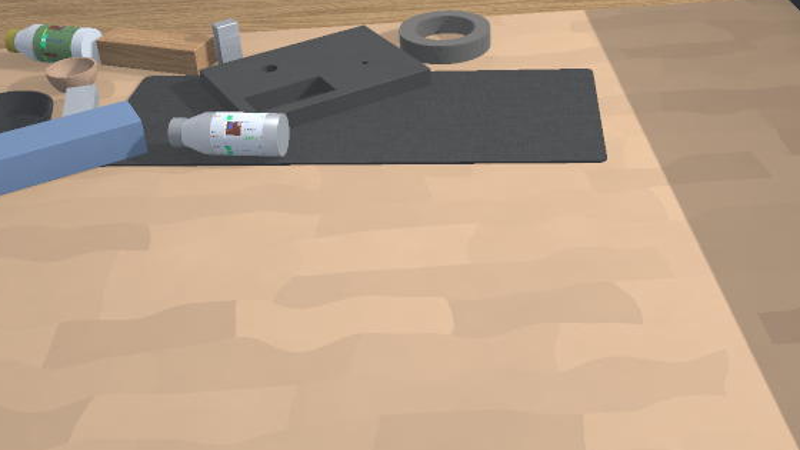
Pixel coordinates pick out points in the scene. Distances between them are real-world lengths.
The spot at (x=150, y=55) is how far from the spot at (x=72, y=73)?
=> 10 centimeters
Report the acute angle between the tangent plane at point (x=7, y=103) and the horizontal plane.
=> 68 deg
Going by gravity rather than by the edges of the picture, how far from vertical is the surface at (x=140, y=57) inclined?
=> 0 deg
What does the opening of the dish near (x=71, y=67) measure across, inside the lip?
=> 5 centimeters
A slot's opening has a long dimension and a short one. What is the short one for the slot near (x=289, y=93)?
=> 4 centimeters
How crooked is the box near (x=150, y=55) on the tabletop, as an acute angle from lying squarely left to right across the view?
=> 22 deg
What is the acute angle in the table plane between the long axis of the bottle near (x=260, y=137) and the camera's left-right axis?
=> 9 deg
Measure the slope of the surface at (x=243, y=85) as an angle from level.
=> 0 deg
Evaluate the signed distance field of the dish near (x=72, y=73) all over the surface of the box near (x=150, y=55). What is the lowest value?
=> 3 centimeters
